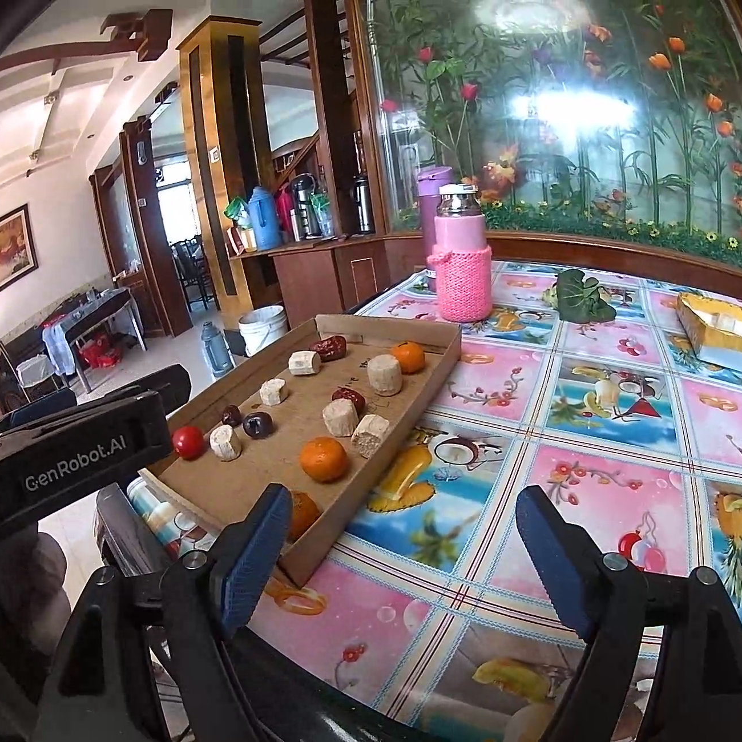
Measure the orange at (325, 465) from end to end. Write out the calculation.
Real size ≈ 3.3 cm
Edge pixels: (313, 439), (333, 480)
Size in the image = √((333 - 313)² + (480 - 439)²) = 46 px
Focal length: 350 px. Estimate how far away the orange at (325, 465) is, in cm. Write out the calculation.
Depth = focal length × real size / size in the image = 350 × 3.3 / 46 = 25.1 cm
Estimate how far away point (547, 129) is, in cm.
100.7
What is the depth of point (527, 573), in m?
0.170
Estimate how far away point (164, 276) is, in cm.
292.8
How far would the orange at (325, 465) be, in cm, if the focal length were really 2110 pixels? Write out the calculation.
Depth = focal length × real size / size in the image = 2110 × 3.3 / 46 = 151.4 cm
